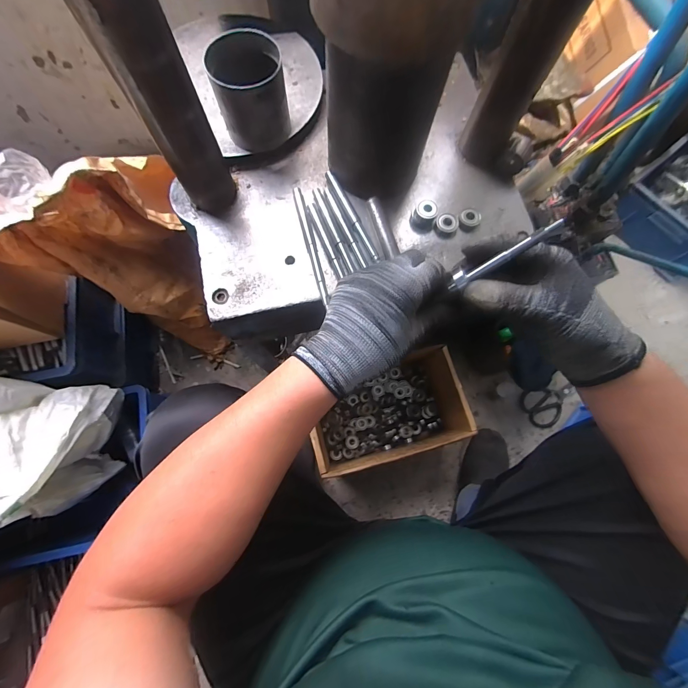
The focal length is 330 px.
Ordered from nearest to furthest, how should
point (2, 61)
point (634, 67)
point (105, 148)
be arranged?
point (634, 67) → point (2, 61) → point (105, 148)

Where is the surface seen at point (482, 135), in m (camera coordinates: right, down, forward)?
(0.190, -0.287, 0.449)

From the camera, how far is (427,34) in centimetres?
26.5

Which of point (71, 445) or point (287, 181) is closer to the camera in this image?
point (287, 181)

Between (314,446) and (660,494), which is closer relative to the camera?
(660,494)

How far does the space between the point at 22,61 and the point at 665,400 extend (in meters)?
1.25

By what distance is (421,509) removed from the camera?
764mm

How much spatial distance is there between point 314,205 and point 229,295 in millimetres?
168

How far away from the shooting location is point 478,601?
0.933 ft

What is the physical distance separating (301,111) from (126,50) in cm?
25.9

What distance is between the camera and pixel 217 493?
0.25 metres

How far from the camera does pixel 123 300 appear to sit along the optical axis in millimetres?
588

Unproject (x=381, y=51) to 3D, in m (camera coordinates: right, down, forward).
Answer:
(0.032, -0.249, 0.278)

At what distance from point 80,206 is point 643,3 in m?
0.78

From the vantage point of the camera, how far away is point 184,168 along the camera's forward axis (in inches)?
14.92

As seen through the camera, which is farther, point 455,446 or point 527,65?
point 455,446

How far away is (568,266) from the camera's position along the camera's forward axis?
277 mm

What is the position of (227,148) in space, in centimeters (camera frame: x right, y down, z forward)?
(-16.1, -27.0, 45.1)

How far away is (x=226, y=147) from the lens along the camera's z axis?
1.476ft

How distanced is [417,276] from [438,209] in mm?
236

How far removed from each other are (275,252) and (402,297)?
0.786 feet

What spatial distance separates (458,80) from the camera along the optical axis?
52.0cm

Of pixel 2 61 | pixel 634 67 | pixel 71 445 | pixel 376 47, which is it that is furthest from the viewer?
pixel 2 61
